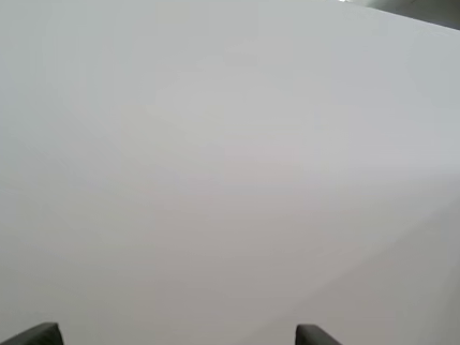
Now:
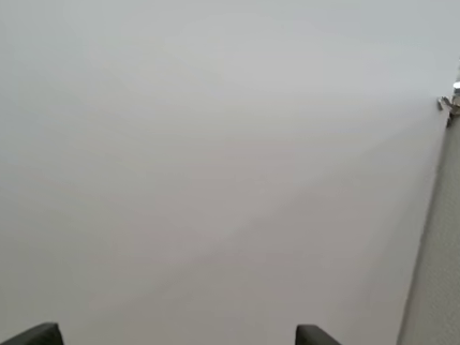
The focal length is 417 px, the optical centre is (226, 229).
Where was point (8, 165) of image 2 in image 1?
[59, 253]
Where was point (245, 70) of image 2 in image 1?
[286, 153]
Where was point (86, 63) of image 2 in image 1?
[135, 155]
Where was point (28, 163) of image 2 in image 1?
[78, 251]
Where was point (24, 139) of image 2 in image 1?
[75, 228]
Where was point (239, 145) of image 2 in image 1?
[282, 225]
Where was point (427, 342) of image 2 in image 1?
out of view
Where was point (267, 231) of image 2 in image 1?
[314, 312]
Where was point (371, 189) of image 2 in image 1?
[419, 264]
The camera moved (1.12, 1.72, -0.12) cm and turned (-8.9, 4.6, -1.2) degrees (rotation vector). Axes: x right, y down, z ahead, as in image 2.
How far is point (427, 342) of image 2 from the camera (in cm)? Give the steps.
Match in image 1: out of view, so can't triangulate
Estimated depth ≈ 51.9 cm
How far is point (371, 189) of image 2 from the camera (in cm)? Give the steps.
Match in image 1: (419, 264)
Lens distortion: small
Without the rotation = (419, 264) rotated by (8.9, -4.6, 1.2) degrees = (379, 203)
Disparity in y = 203 - 189 = 14 px
Pixels from centre = 203 - 229 = -26 px
Depth = (focal length * move down - pixels from centre * move ahead) / disparity = (417 * 1.72 - (-26) * (-0.12)) / 14 = (717.24 - 3.12) / 14 = 714.12 / 14 = 51.0 cm
